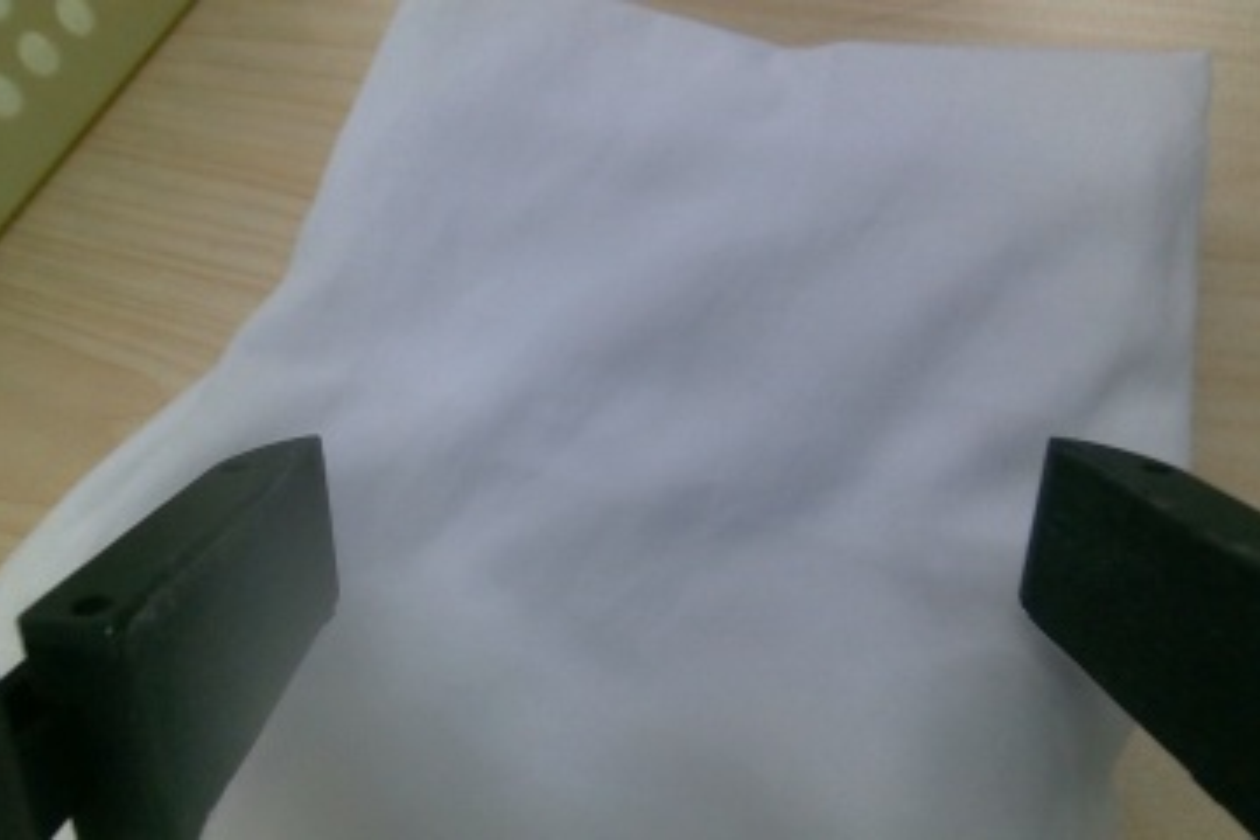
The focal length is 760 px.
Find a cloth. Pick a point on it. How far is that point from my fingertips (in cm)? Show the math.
Where the fingertips would meet: pixel (667, 477), depth: about 11.2 cm
Cloth: pixel (708, 348), depth: about 13.1 cm
Ahead = object depth - fingertip depth = 13.1 - 11.2 = 1.9 cm
Right of the fingertips: about 0.9 cm
Down from the fingertips: about -2.1 cm
Distance = sqrt(ahead^2 + right^2 + down^2) = sqrt(1.9^2 + 0.9^2 + (-2.1)^2) = 3.0 cm
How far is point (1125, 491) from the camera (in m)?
0.077
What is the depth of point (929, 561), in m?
0.113
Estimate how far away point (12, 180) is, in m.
0.191
